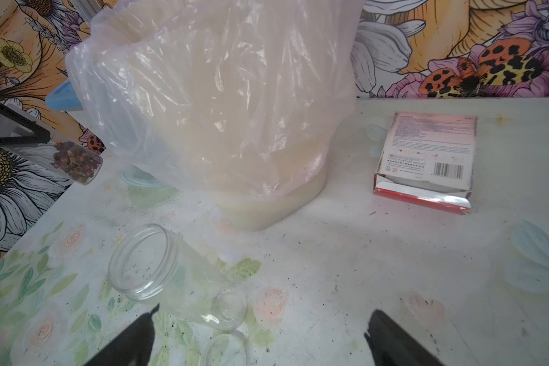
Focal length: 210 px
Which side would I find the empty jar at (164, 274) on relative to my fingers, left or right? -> Left, that's it.
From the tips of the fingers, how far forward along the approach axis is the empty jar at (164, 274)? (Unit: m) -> Roughly 0.053m.
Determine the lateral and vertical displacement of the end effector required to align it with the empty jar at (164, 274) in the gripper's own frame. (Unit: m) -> Move the gripper 0.070m to the left and 0.027m down.
